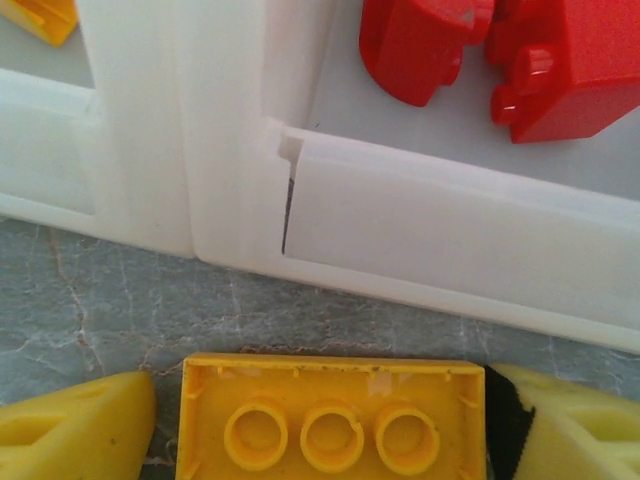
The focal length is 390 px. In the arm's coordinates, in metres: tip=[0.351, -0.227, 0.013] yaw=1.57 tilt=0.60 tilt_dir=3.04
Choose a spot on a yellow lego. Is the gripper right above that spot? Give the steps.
Yellow lego: at (263, 417)
Where the gripper would land: (320, 386)
Gap right in the picture ~ -0.012 m
Gap up in the picture ~ -0.005 m
Picture right, in the arm's axes = (cos(yaw), sin(yaw)) = (cos(1.57), sin(1.57)) = (0.001, 1.000)
Picture up, in the arm's axes = (-sin(yaw), cos(yaw)) = (-1.000, 0.001)
Move = gap right * picture right + gap up * picture up = -0.012 * (0.001, 1.000) + (-0.005) * (-1.000, 0.001) = (0.005, -0.012) m
New position = tip + move = (0.351, -0.227) + (0.005, -0.012) = (0.356, -0.239) m
Length of the move = sqrt(0.005**2 + (-0.012)**2) = 0.013 m
Lined up (within 0.02 m)? 0.013 < 0.02, so yes
